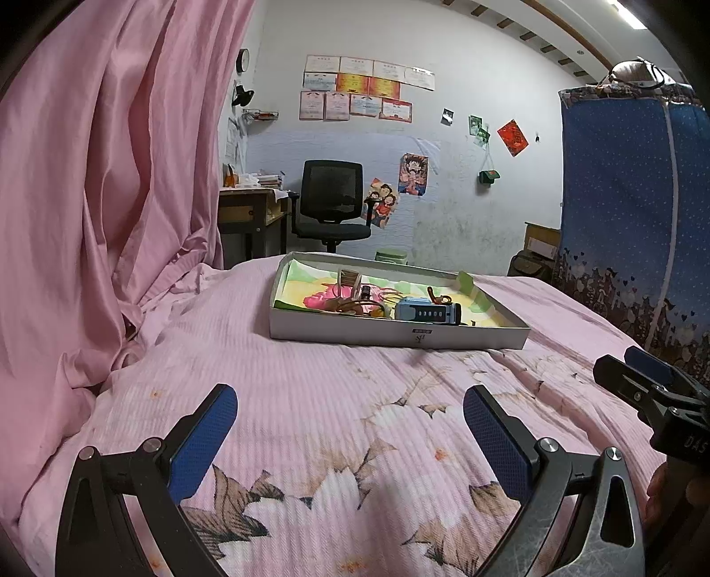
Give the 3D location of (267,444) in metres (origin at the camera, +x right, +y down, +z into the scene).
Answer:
(-0.048, 0.077, 0.138)

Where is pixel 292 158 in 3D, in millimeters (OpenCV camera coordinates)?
(-471, -1214, 1931)

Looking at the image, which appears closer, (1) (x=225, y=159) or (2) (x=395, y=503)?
(2) (x=395, y=503)

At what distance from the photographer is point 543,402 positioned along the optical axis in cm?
21.7

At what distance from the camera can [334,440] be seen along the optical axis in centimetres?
14.7

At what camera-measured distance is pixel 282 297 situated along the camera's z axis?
37.1 centimetres

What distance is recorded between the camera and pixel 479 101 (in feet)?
6.10

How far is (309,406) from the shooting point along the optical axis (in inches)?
6.87

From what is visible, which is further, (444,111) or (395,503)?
(444,111)

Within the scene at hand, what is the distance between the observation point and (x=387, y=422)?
6.51 inches

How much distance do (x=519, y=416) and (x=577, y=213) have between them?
4.946 feet

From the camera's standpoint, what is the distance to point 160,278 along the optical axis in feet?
2.13

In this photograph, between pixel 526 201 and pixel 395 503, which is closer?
pixel 395 503

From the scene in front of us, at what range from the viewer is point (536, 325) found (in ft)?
1.34

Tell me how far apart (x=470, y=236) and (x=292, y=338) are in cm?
253.8

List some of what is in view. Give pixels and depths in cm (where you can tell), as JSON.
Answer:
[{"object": "pink curtain", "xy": [98, 187]}, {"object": "black office chair", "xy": [331, 200], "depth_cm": 192.2}, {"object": "blue watch", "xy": [427, 312], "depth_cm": 30.0}, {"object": "blue fabric wardrobe", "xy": [635, 213]}, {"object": "desk", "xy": [249, 209], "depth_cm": 100.0}, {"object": "shallow grey box", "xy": [400, 337], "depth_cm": 29.8}]

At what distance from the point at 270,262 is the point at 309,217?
154.0 centimetres

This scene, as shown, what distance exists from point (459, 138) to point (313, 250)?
5.626 feet
